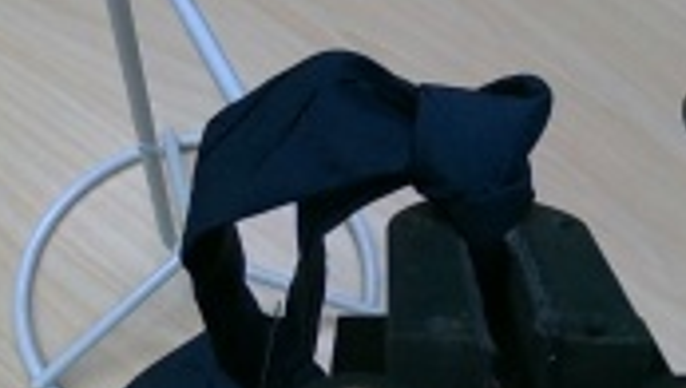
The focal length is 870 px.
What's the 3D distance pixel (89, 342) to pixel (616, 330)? From pixel (89, 342) to pixel (616, 330) it is 26.3cm.
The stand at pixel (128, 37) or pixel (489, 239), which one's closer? When pixel (489, 239) and the stand at pixel (128, 37) are compared by distance to the camera, the closer is pixel (489, 239).
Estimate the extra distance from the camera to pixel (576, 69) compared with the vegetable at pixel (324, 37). I can't see the vegetable here.
